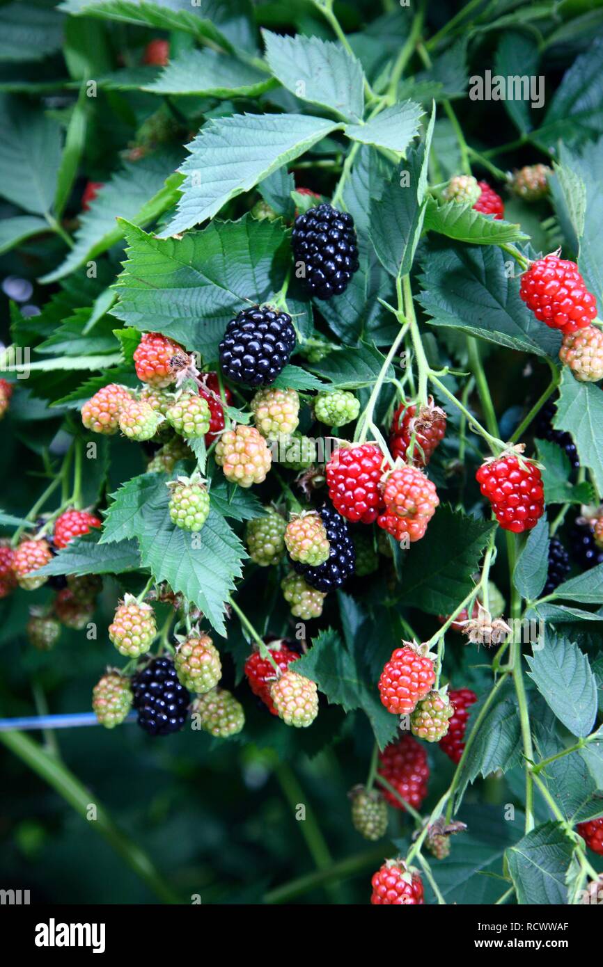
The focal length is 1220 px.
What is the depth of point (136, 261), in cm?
34.3
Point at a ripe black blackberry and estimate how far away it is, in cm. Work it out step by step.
Position in the image: (325, 250)
Endpoints: (319, 205), (332, 295)
Apparent size = sqrt((332 - 319)^2 + (295 - 205)^2) = 91 px
Real size: about 2.6 cm
Depth = focal length * real size / apparent size = 1220 * 2.6 / 91 = 34.9 cm
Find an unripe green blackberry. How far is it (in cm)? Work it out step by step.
Position in the image: (133, 627)
Endpoints: (131, 657), (133, 595)
Apparent size = sqrt((133 - 131)^2 + (657 - 595)^2) = 62 px
Real size: about 1.8 cm
Depth = focal length * real size / apparent size = 1220 * 1.8 / 62 = 35.4 cm
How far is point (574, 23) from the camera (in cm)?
43.1
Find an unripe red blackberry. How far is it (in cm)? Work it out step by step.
Position in the image: (406, 678)
Endpoints: (392, 712), (421, 645)
Apparent size = sqrt((421 - 392)^2 + (712 - 645)^2) = 73 px
Real size: about 2.0 cm
Depth = focal length * real size / apparent size = 1220 * 2.0 / 73 = 33.4 cm
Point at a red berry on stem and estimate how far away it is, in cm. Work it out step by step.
Position in the image: (513, 491)
Endpoints: (496, 458), (530, 529)
Apparent size = sqrt((530 - 496)^2 + (529 - 458)^2) = 79 px
Real size: about 2.2 cm
Depth = focal length * real size / apparent size = 1220 * 2.2 / 79 = 34.0 cm
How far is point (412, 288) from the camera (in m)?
0.374
